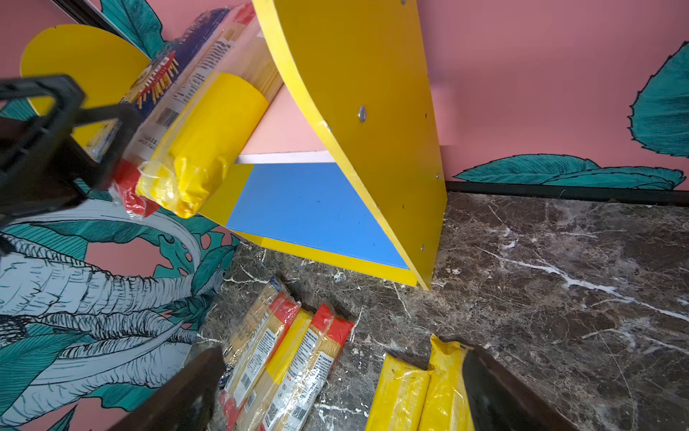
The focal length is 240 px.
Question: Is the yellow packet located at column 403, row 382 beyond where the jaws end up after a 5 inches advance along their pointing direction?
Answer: yes

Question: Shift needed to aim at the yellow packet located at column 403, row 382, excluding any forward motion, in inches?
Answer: right by 4.2 / down by 13.2

